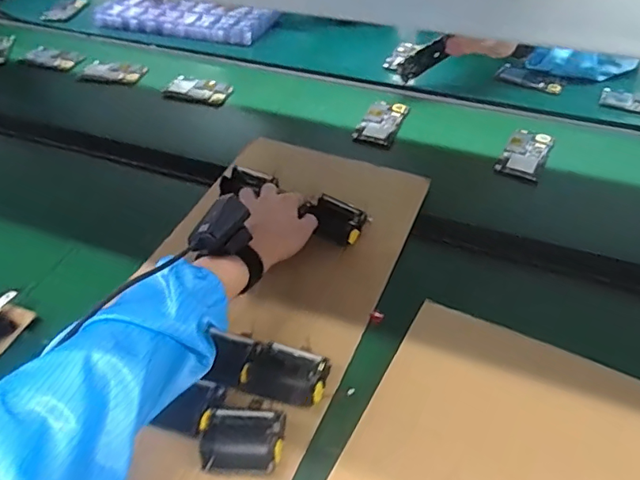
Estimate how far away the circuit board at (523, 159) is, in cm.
78.6
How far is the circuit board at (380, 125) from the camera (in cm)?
85.3
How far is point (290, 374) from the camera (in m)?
0.488
